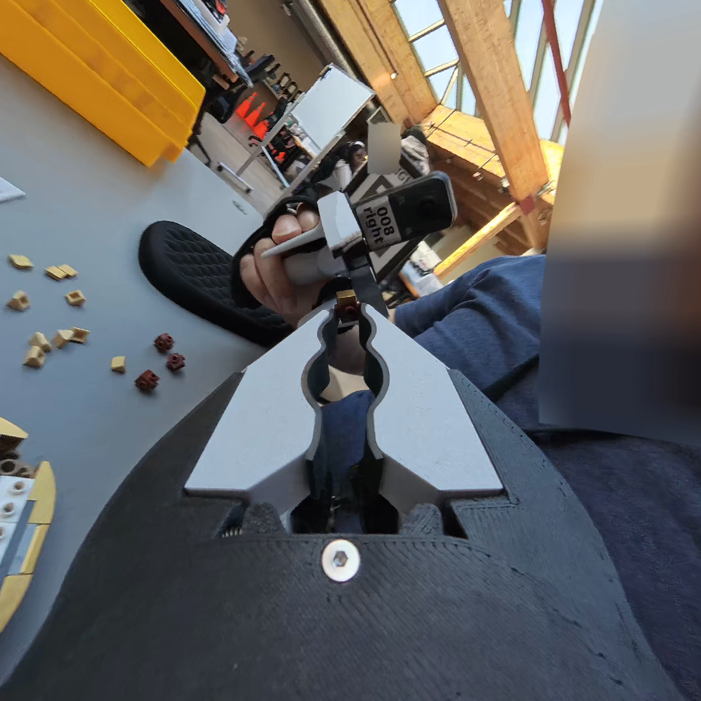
**What distance separates the spot at (x=268, y=224) from the camera? I need it in m.**
0.227 m, roughly.

**Distance of the spot at (x=4, y=598) from the lens? I need it in m.**
Close to 0.104 m.

**If I drew a straight line from the grey table at (x=73, y=370) to the dark red brick at (x=348, y=310), how long would it be? I need it in m.**
They're about 0.162 m apart.

**Could you estimate how far the grey table at (x=73, y=370) is from the camera? I need it in m.**
I'd say 0.180 m.

**which one is more distant the dark red brick at (x=348, y=310) or the spot at (x=90, y=298)**
The spot at (x=90, y=298) is further.

**Ranking the spot at (x=145, y=356) and the spot at (x=322, y=84) by distance from the camera, which comes out farther?**
The spot at (x=322, y=84) is the more distant one.

**Pick the farther one: the spot at (x=51, y=309) or the spot at (x=170, y=44).**
The spot at (x=170, y=44) is further.

**how far between the spot at (x=51, y=309) and the spot at (x=90, y=298)
I need it in m.**
About 0.029 m apart.

